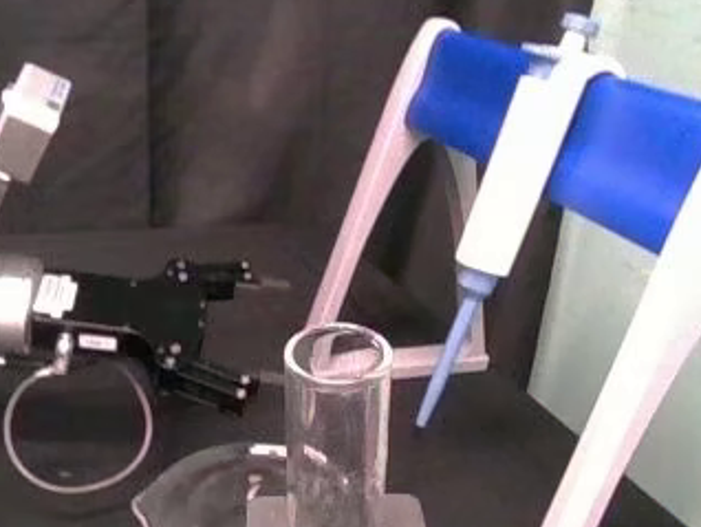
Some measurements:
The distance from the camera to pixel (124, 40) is 847 millimetres.
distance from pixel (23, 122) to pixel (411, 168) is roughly 722 millimetres
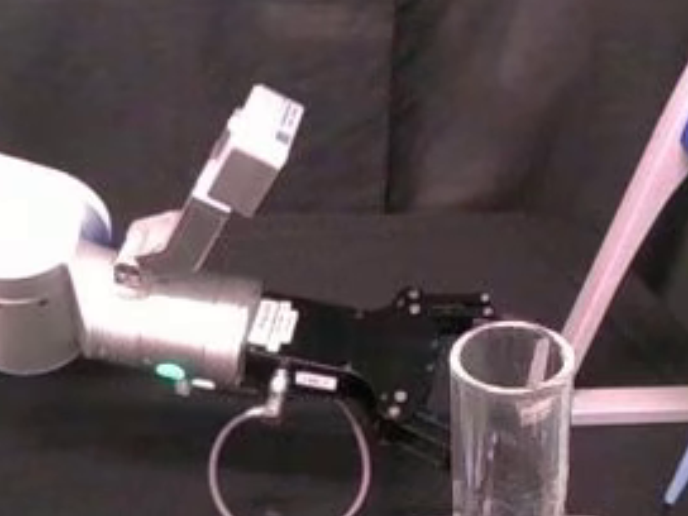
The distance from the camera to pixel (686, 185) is 1025 millimetres.
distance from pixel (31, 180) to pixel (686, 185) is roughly 716 millimetres
